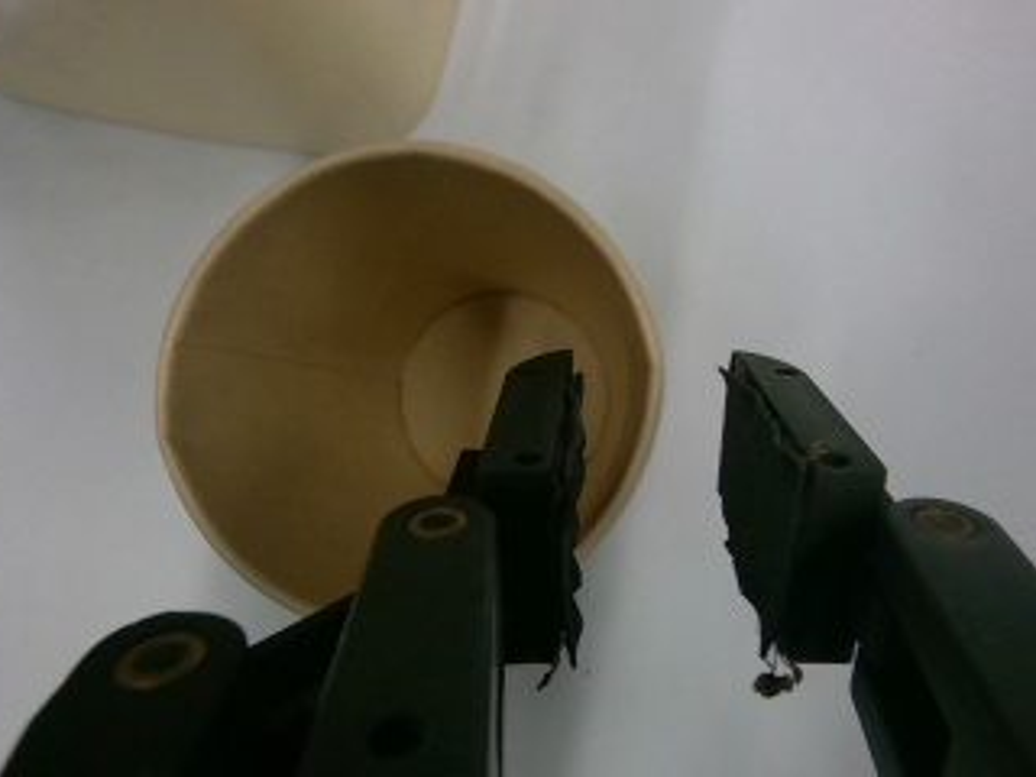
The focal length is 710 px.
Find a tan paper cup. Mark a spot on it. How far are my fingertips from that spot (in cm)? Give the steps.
Where the fingertips would meet: pixel (646, 435), depth ≈ 11.4 cm
Tan paper cup: pixel (318, 373), depth ≈ 14.5 cm
Forward = object depth - fingertip depth = 14.5 - 11.4 = 3.1 cm
Right of the fingertips ≈ -6.5 cm
Down from the fingertips ≈ -1.1 cm
Straight-line distance = √(forward² + right² + down²) = √(3.1² + (-6.5)² + (-1.1)²) = 7.3 cm
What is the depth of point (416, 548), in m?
0.068
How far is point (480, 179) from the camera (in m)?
0.109
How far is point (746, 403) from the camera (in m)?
0.095
